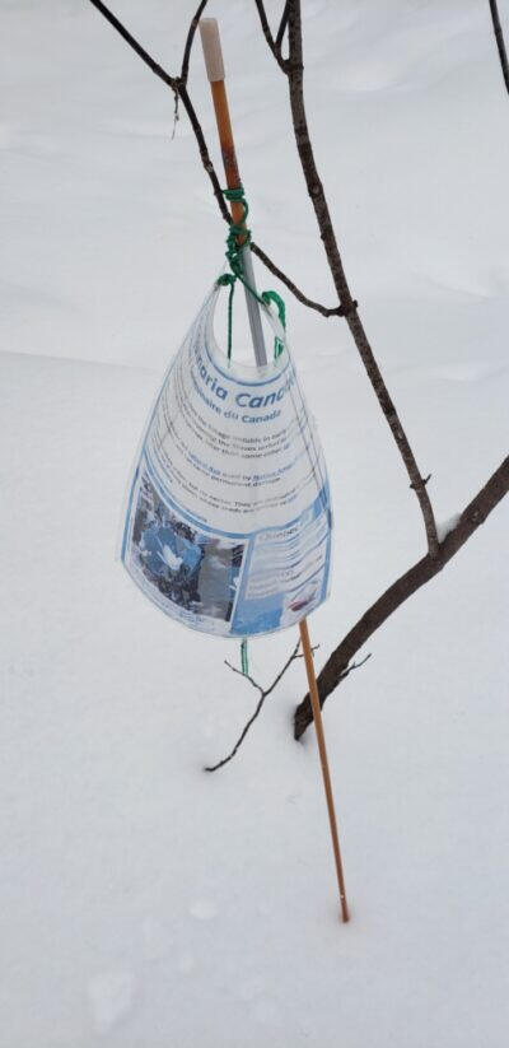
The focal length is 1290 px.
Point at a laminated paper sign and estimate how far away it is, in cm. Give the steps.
Position in the image: (229, 494)
Endpoints: (216, 288), (237, 634)
Span in pixels = √((237 - 216)² + (634 - 288)²) = 347 px
Physical span ≈ 25.8 cm
Depth = focal length × physical span / span in pixels = 1290 × 25.8 / 347 = 95.9 cm
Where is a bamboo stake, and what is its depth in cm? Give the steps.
Position in the image: (257, 343)
Endpoints: (206, 18), (346, 916)
Span in pixels = √((346 - 206)² + (916 - 18)²) = 909 px
Physical span ≈ 62.2 cm
Depth = focal length × physical span / span in pixels = 1290 × 62.2 / 909 = 88.3 cm
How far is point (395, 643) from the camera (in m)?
1.382
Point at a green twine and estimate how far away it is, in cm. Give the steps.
Position in the image: (264, 301)
Endpoints: (241, 186), (248, 671)
Span in pixels = √((248 - 241)² + (671 - 186)²) = 485 px
Physical span ≈ 34.3 cm
Depth = focal length × physical span / span in pixels = 1290 × 34.3 / 485 = 91.2 cm
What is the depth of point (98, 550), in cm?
139.9
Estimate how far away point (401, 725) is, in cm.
129.7
